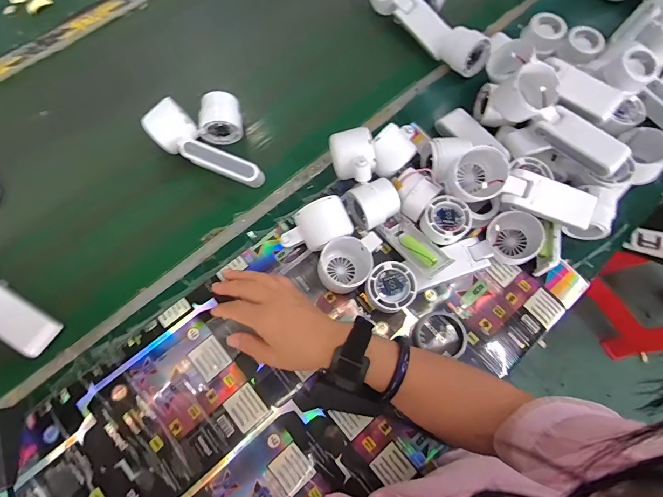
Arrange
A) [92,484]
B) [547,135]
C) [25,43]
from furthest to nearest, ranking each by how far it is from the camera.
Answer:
[25,43] > [547,135] > [92,484]

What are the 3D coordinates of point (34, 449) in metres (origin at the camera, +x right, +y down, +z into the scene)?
(-0.309, 0.209, 0.375)

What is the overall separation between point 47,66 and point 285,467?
66.4 cm

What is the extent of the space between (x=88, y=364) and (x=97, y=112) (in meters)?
0.44

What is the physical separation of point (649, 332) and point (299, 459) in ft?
3.61

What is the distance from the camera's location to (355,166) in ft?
1.38

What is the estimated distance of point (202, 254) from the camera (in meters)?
0.45

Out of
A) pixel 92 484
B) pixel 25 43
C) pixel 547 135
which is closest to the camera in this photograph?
pixel 92 484

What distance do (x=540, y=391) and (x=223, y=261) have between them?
3.664 feet

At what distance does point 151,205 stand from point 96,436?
292 millimetres

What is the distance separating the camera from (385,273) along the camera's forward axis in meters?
0.41

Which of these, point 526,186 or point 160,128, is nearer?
point 526,186

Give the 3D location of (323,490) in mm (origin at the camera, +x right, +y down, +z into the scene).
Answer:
(-8, 251, 375)

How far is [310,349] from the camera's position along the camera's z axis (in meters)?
0.36

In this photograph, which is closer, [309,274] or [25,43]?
[309,274]

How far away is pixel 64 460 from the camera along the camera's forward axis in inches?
14.58

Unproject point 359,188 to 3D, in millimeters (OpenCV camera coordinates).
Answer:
(33, -71, 428)

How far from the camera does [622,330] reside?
1051 millimetres

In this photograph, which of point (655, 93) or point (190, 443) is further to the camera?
point (655, 93)

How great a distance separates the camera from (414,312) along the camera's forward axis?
0.44 m

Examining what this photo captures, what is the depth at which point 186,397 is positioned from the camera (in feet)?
1.30

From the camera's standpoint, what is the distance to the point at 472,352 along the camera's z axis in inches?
16.57

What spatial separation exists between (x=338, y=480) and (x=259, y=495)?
83mm
